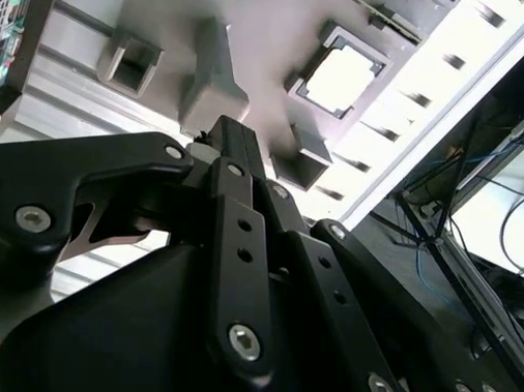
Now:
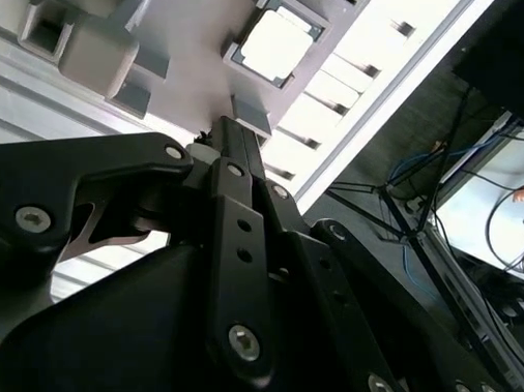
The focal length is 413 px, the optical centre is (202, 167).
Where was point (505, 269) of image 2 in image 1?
[519, 273]
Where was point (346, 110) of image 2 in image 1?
[396, 136]
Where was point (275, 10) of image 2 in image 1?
[341, 49]
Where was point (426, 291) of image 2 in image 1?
[438, 293]
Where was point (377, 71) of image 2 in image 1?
[428, 101]
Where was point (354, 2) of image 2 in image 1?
[417, 43]
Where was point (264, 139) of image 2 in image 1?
[324, 165]
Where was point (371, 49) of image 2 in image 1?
[423, 80]
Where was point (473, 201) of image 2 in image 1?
[488, 206]
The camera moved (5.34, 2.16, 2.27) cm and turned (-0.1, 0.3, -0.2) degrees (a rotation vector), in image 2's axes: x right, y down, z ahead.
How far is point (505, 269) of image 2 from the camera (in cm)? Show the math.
Match in image 1: (519, 273)
Lens distortion: too large to triangulate
Estimated depth ≈ 145.9 cm
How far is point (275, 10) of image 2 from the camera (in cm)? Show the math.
Match in image 1: (341, 49)
Lens distortion: small
With the camera's turn undone = (341, 49) rotated by (0.1, -0.3, 0.2) degrees = (339, 49)
Disparity in x = 339 - 275 = 64 px
Pixels from centre = 339 - 202 = 137 px
Depth = (focal length * move right - pixels from centre * move ahead) / disparity = (413 * 5.34 - 137 * 2.27) / 64 = (2205.42 - 310.99) / 64 = 1894.43 / 64 = 29.6 cm
